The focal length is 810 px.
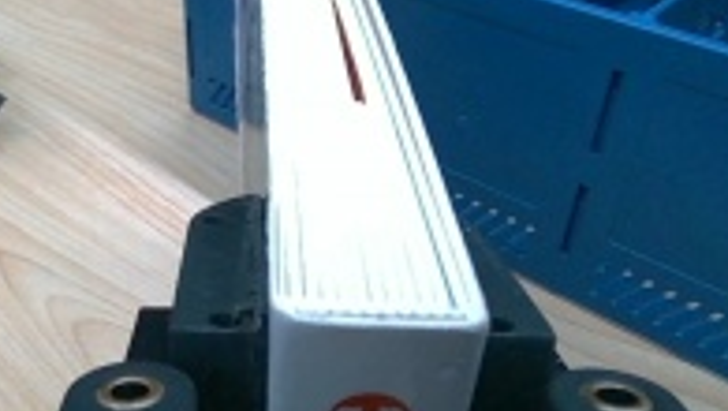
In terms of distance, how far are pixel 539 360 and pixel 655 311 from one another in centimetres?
17.8

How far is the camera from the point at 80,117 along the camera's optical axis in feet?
1.06

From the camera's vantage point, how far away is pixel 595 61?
0.22 meters

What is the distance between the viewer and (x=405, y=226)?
76 mm

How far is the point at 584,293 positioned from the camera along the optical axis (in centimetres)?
25.5

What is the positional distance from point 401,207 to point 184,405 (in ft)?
0.09

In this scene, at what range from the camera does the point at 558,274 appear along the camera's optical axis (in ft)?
0.84

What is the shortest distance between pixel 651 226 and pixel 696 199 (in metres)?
0.01

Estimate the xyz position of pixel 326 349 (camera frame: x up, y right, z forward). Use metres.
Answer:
(-0.012, -0.003, 0.066)

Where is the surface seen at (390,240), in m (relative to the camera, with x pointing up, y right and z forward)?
(-0.003, 0.002, 0.074)

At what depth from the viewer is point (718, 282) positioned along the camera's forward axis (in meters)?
0.23

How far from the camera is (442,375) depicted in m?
0.07

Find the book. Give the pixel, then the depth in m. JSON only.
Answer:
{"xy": [349, 170], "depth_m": 0.082}

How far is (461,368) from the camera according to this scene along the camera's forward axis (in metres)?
0.07

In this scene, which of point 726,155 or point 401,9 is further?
point 401,9

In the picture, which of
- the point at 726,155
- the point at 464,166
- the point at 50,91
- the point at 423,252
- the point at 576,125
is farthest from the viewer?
the point at 50,91

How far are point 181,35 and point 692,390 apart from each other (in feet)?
0.89

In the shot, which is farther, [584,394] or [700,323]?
[700,323]
